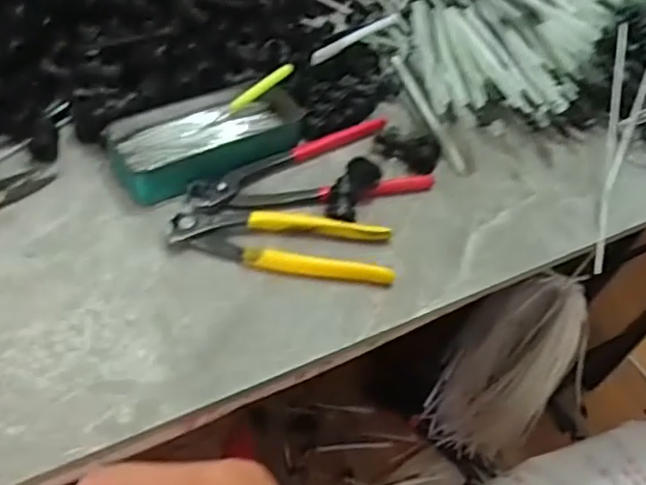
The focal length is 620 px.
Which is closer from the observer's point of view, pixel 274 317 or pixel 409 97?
pixel 274 317

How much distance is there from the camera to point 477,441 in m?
1.118

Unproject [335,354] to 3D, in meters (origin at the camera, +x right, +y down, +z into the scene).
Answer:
(0.008, 0.074, 0.413)

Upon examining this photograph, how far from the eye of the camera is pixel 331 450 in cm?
115.1

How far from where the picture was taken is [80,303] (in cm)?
40.6

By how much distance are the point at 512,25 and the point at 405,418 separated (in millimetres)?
792

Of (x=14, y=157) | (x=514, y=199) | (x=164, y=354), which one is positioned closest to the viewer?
(x=164, y=354)

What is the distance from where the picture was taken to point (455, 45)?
0.596m

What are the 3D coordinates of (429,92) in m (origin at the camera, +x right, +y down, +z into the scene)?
(0.098, -0.139, 0.579)

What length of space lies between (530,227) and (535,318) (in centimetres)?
41.9

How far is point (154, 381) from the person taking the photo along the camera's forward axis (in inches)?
14.79

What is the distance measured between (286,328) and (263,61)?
269mm

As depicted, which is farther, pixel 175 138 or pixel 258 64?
pixel 258 64

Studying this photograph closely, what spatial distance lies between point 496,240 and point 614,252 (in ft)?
1.214

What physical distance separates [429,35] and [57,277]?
0.415m

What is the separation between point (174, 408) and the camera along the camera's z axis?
367mm

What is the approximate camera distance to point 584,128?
611mm

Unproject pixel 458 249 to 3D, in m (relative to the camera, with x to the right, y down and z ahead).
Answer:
(0.105, 0.006, 0.487)

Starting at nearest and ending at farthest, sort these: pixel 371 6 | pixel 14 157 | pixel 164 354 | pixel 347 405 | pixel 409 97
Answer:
pixel 164 354
pixel 14 157
pixel 409 97
pixel 371 6
pixel 347 405

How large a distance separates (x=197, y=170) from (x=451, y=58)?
0.268 meters

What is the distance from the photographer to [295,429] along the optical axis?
48.51 inches

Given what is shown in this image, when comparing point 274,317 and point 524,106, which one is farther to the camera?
point 524,106

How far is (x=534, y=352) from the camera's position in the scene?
3.021ft
